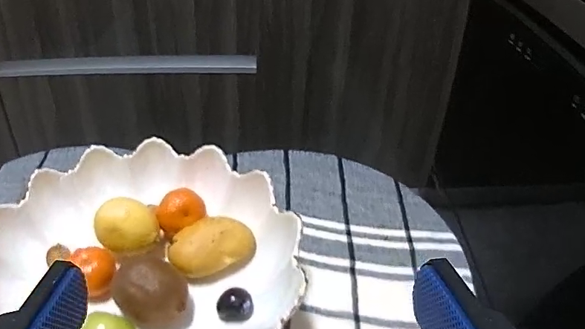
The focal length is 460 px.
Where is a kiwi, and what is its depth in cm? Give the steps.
Location: (149, 291)
Opposite edges: (119, 266), (182, 317)
Apparent size = sqrt((182 - 119)^2 + (317 - 266)^2) = 81 px
True size: about 6.4 cm
Depth = focal length * true size / apparent size = 460 * 6.4 / 81 = 36.3 cm
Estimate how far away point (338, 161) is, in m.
0.551
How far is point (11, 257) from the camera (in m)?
0.372
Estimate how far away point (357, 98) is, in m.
0.941
